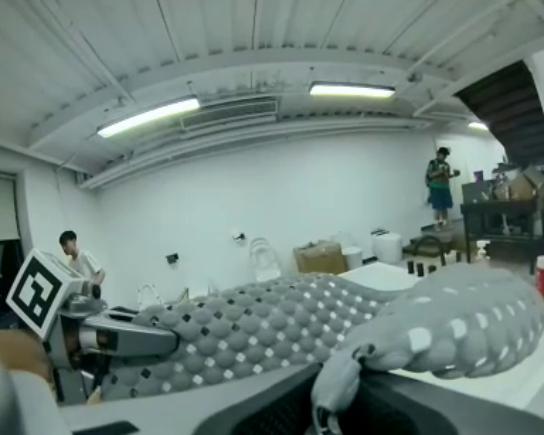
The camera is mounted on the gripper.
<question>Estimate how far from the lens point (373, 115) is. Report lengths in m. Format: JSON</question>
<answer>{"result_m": 3.76}</answer>
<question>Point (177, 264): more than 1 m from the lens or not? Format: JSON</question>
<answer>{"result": true}</answer>
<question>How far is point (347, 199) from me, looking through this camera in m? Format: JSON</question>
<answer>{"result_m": 3.77}</answer>
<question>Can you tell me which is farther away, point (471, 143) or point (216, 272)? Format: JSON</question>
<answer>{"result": "point (471, 143)"}</answer>
